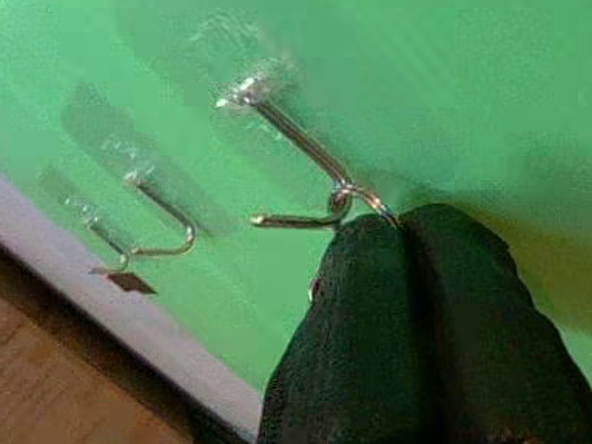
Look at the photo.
### Let me know whether the surface at (34, 76) is farther from the camera than 4.2 inches.
yep

### What is the distance between the camera and the surface at (321, 68) (inches)?
3.5 inches

### Tell me the distance from the viewpoint to the surface at (497, 59). Give it in inches.
2.8 inches

### Check if the surface at (88, 373) is closer to camera than the surface at (484, 318).
nope

### Work out how far the surface at (438, 39) is from the camera's viewpoint. Give it in inches.
2.9 inches

